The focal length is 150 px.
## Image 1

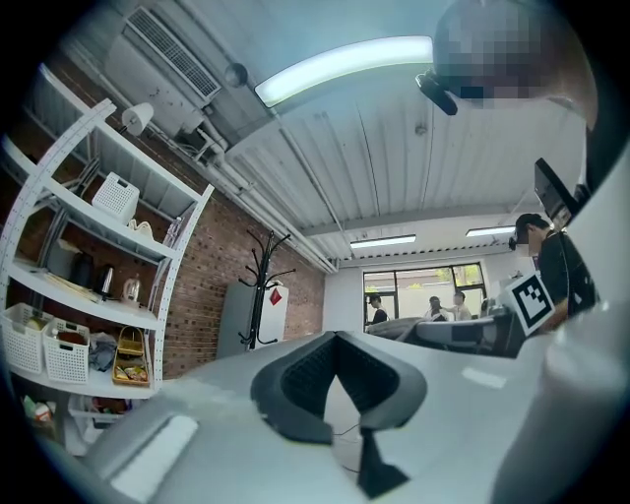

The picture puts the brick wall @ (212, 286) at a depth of 5 ft.
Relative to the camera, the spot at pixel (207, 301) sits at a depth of 4 ft.
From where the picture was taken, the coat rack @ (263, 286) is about 3 ft away.
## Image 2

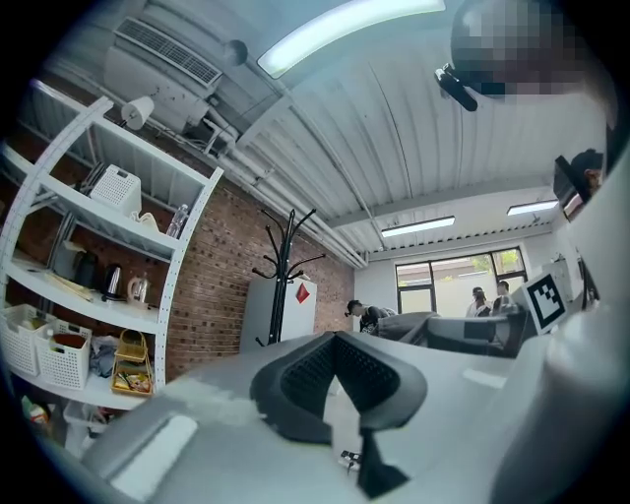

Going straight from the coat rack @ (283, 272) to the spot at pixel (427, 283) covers 13 ft.
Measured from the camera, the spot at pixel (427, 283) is 10 ft away.
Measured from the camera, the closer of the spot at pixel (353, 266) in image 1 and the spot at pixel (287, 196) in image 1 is the spot at pixel (287, 196) in image 1.
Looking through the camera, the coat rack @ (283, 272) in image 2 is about 2 ft away.
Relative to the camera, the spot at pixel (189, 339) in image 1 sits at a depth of 4 ft.
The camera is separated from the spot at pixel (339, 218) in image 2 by 9 ft.
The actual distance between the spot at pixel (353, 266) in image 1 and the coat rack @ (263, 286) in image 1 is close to 12 ft.
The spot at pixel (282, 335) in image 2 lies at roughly 4 ft from the camera.
